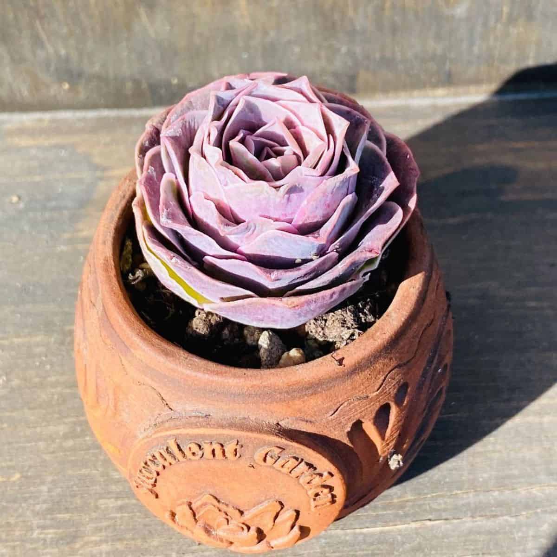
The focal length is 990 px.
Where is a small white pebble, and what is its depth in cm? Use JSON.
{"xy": [270, 348], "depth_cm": 23.3}
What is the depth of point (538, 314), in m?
0.317
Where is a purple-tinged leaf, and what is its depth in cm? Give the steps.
Location: (284, 307)
Edge pixels: (204, 309), (365, 281)
Span in the image = √((365 - 204)² + (309 - 281)²) = 163 px
Real span ≈ 3.6 cm
Distance from the camera = focal length × real span / span in the image = 990 × 3.6 / 163 = 21.9 cm
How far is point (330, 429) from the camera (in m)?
0.223
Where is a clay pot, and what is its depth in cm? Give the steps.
Location: (259, 417)
Edge pixels: (83, 398), (437, 414)
Span in the image = √((437 - 83)² + (414 - 398)²) = 354 px
Real span ≈ 8.2 cm
Distance from the camera = focal length × real span / span in the image = 990 × 8.2 / 354 = 22.9 cm
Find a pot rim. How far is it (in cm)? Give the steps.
Location: (251, 376)
Edge pixels: (100, 298), (404, 332)
Span in the image = √((404 - 100)² + (332 - 298)²) = 306 px
Real span ≈ 6.9 cm
Distance from the camera = focal length × real span / span in the image = 990 × 6.9 / 306 = 22.3 cm
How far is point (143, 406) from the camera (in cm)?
22.6
